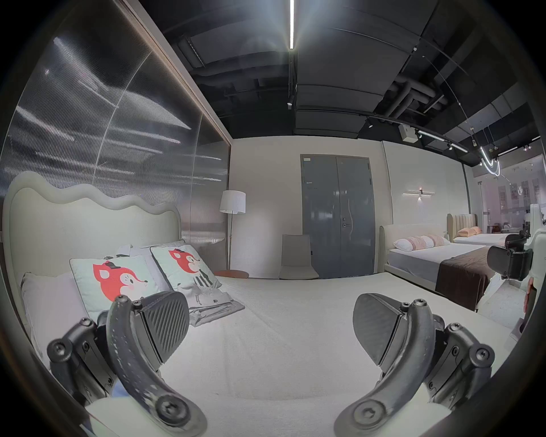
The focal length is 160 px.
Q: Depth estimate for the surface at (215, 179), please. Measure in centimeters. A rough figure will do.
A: 242
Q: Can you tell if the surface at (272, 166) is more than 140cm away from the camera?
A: Yes
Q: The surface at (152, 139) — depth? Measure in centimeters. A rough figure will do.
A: 103
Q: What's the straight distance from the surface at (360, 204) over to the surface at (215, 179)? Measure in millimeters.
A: 2616
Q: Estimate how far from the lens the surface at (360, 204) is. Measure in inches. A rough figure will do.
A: 109
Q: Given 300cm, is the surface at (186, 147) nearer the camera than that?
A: Yes
